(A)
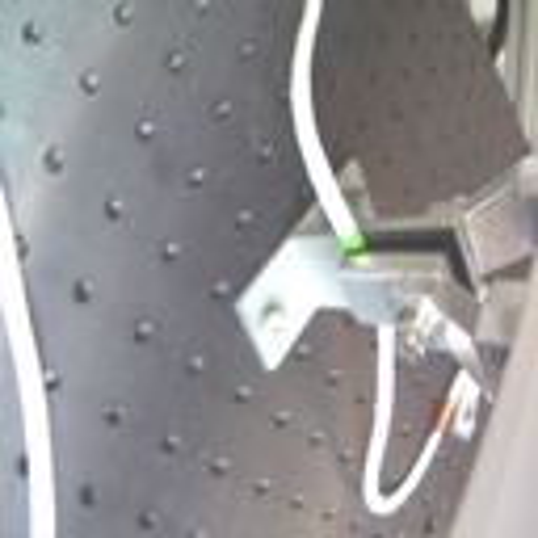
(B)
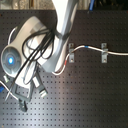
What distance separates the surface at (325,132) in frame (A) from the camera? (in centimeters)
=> 21.5
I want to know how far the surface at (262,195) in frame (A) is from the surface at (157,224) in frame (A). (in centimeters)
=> 5.0
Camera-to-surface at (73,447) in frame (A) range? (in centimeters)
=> 14.1
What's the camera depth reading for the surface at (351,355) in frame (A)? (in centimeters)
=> 22.5
